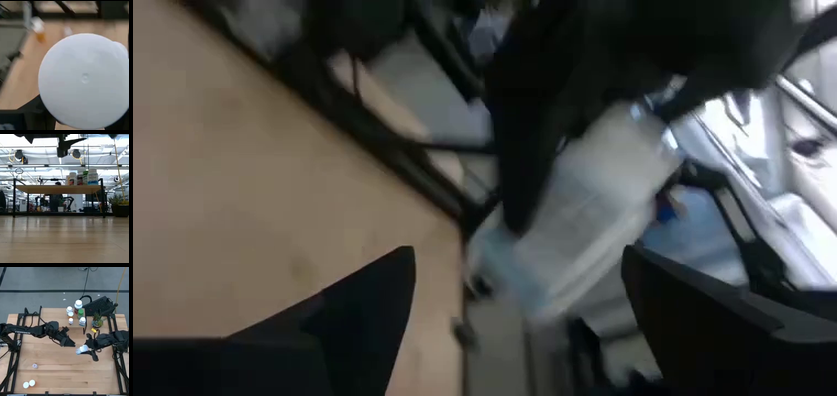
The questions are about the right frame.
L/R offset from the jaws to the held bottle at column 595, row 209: Right by 0.037m
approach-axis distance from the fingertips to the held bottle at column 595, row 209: 0.050m
